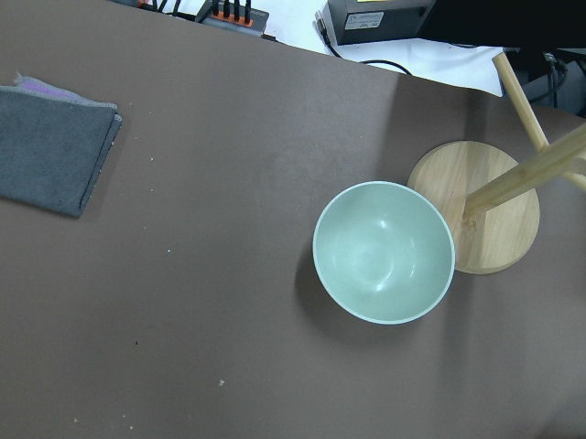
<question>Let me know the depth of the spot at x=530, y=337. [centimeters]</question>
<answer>44.1 cm or so.</answer>
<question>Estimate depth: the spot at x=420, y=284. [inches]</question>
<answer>The camera is 16.2 in from the spot at x=420, y=284.</answer>
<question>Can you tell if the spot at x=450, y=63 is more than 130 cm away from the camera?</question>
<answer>No.</answer>
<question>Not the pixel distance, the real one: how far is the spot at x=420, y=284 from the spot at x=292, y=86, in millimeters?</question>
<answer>Estimated: 263 mm.</answer>
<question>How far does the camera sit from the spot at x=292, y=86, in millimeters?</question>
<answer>Roughly 490 mm.</answer>
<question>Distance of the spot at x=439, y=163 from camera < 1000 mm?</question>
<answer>Yes.</answer>
